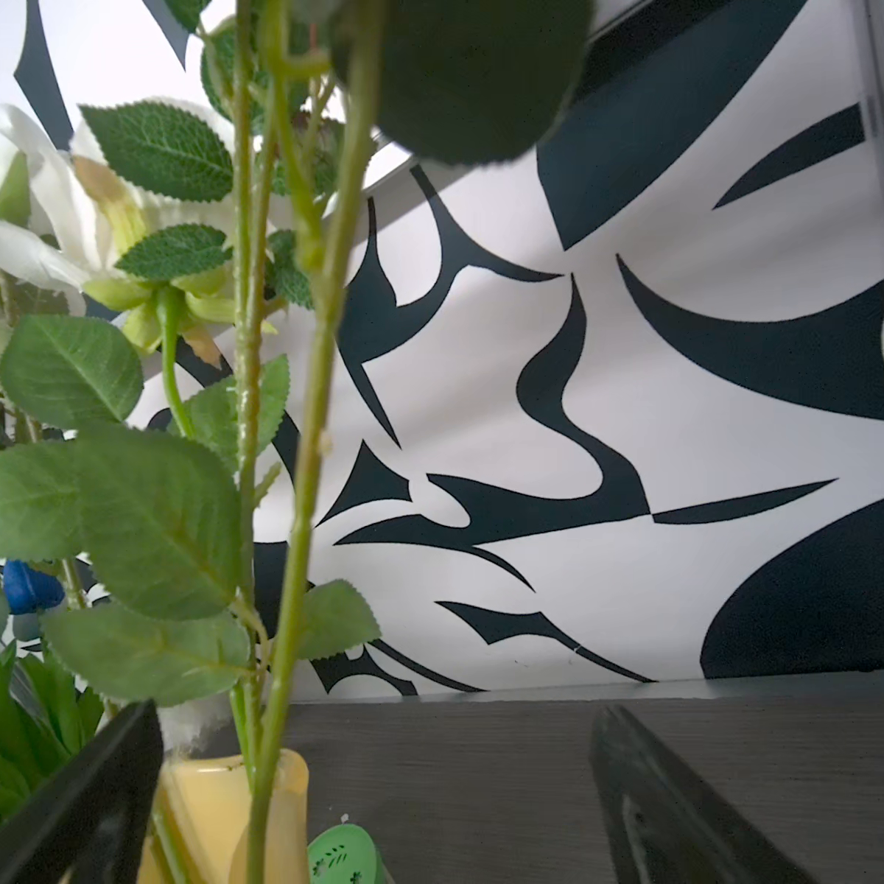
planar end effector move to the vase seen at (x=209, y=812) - 68 mm to the left; 103 mm down
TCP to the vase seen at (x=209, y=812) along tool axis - 42 mm
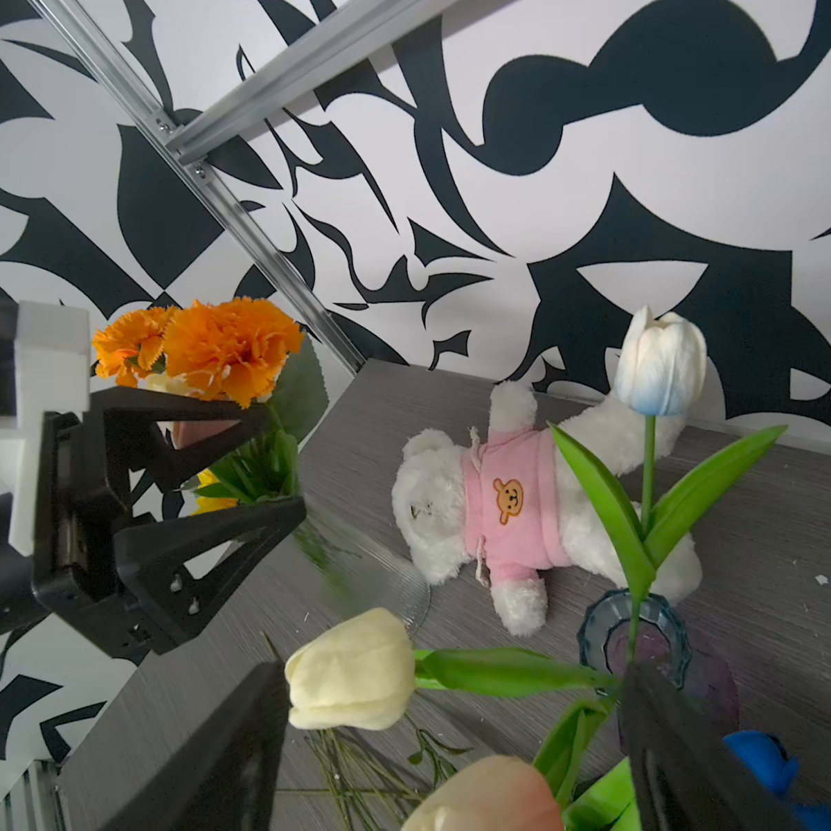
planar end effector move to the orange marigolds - 144 mm to the left; 3 mm up
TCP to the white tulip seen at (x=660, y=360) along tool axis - 127 mm
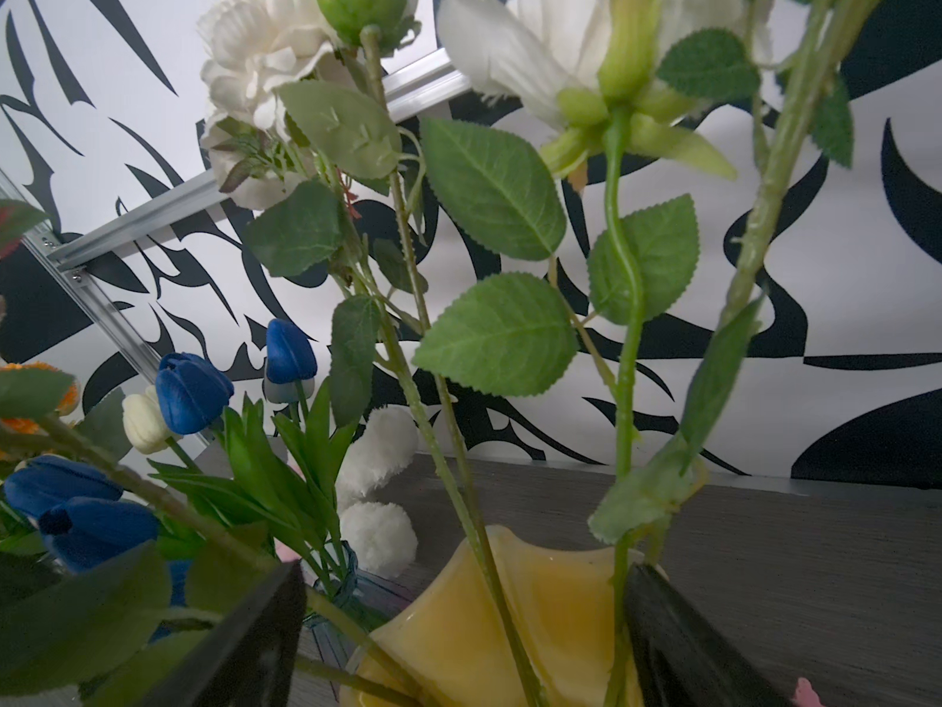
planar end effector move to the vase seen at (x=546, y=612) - 29 mm to the right; 87 mm down
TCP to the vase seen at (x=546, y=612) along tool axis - 48 mm
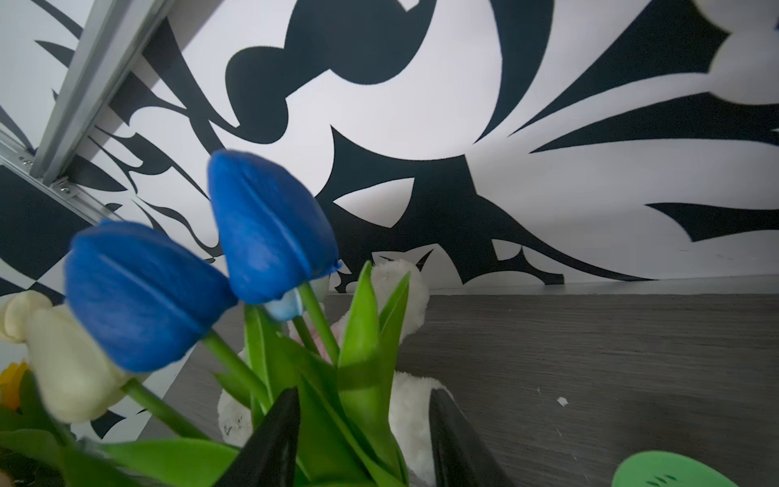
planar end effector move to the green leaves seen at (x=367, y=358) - 4 mm to the left; 9 mm up
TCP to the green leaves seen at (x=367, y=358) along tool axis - 9 mm
